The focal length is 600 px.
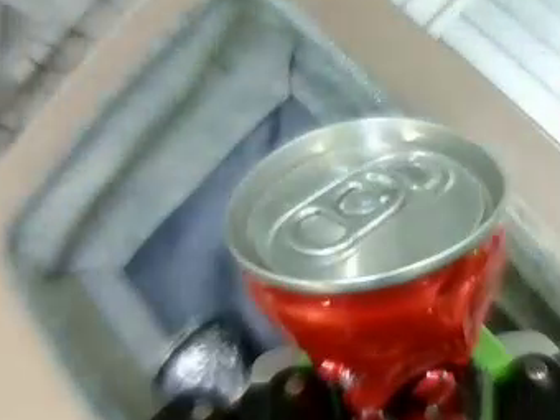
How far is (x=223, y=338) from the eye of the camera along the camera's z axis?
1.034ft

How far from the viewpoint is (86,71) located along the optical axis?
431mm

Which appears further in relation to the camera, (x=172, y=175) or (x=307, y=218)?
(x=172, y=175)

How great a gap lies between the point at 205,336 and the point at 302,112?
0.468 ft

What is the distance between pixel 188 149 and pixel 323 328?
274 mm

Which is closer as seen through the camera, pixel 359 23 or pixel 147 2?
pixel 359 23

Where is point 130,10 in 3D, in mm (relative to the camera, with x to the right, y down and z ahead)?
(-115, -147, 424)

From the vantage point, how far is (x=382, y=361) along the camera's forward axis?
10.6 centimetres

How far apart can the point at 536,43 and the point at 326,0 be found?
0.20 m

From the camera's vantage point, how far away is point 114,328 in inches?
14.64

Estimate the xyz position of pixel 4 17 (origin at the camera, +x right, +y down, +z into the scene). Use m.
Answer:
(-0.836, -0.545, 1.588)

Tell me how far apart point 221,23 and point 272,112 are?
6.8cm

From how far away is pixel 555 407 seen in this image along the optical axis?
0.09m

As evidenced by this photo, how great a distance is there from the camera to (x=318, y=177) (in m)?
0.12

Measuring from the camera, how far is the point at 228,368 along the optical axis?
1.013 feet

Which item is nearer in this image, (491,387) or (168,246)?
(491,387)

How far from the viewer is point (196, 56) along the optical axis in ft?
1.06
